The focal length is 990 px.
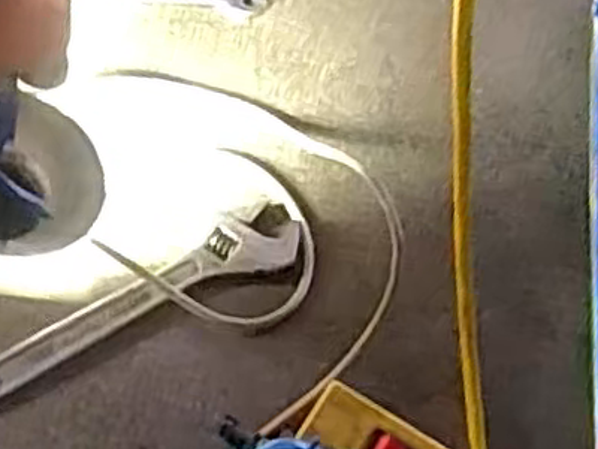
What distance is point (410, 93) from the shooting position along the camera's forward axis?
90.8 centimetres

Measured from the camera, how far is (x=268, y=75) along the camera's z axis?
2.985ft

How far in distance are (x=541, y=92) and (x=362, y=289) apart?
268 mm

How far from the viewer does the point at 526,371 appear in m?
0.790

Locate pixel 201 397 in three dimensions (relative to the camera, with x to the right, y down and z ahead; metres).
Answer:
(-0.074, 0.130, 0.751)

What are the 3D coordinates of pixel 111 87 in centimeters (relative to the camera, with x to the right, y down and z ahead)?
(-16.8, -12.3, 87.3)

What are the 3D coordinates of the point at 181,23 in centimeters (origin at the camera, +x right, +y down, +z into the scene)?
(-11.2, -19.1, 92.6)

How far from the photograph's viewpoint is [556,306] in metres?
0.811

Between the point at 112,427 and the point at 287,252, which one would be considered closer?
the point at 112,427

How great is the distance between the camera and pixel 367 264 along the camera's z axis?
31.78 inches

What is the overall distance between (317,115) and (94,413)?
1.089 ft

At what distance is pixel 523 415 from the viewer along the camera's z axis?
774 millimetres

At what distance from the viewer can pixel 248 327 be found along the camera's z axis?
776 millimetres

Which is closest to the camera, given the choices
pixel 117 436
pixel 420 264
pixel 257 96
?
pixel 117 436

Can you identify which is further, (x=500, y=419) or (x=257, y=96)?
(x=257, y=96)

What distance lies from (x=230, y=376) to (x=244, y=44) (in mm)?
332

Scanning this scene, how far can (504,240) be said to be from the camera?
85.6 centimetres

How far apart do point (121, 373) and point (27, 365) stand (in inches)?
2.80

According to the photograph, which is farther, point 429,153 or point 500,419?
point 429,153

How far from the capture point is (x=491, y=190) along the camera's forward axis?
878 millimetres

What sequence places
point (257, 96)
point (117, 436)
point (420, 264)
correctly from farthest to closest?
point (257, 96), point (420, 264), point (117, 436)

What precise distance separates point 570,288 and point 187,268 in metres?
0.308

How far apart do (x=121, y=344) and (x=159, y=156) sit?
0.169 metres
